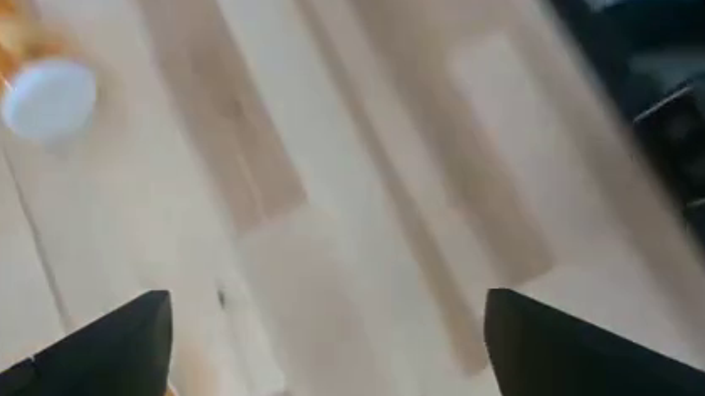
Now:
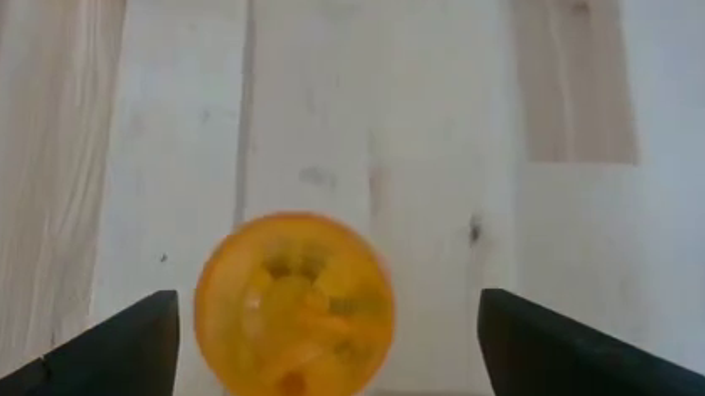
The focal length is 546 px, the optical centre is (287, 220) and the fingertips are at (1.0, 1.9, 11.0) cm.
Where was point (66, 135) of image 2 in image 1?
out of view
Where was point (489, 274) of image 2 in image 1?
[242, 324]
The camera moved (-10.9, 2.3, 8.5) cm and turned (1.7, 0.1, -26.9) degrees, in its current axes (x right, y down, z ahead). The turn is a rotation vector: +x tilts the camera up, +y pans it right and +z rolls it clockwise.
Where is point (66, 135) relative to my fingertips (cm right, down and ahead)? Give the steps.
In image 1: out of view, so can't triangulate
Estimated depth ≈ 18.9 cm
Right of the camera = (x - centre x) × depth / focal length = (66 - 287) × 18.9 / 546 = -7.6 cm
Down from the camera = (y - centre y) × depth / focal length = (135 - 220) × 18.9 / 546 = -2.9 cm
From the fingertips = (right, down, depth) - fingertips = (-7.6, -2.9, 18.9) - (1.0, 1.9, 11.0) = (-8.6, -4.8, 7.9) cm
Would the fingertips close on that exact spot? no
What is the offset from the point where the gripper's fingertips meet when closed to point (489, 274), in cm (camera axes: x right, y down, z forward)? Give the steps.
In image 1: (242, 324)
Lens distortion: small
Corrected for the turn = (242, 324) rotated by (-1.7, -0.1, 26.9) degrees = (195, 308)
Shift in x = 195 - 489 = -294 px
Pixels from centre = 195 - 287 = -92 px
Depth = (focal length × move right - pixels from centre × move ahead) / shift = (546 × (-10.9) - (-92) × 8.5) / (-294) = (-5951.4 - (-782)) / (-294) = -5169.4 / (-294) = 17.6 cm
Right of the camera = (x - centre x) × depth / focal length = (489 - 287) × 17.6 / 546 = 6.5 cm
Down from the camera = (y - centre y) × depth / focal length = (274 - 220) × 17.6 / 546 = 1.7 cm
From the fingertips = (right, down, depth) - fingertips = (6.5, 1.7, 17.6) - (1.0, 1.9, 11.0) = (5.5, -0.2, 6.6) cm
Would the fingertips close on that exact spot? no
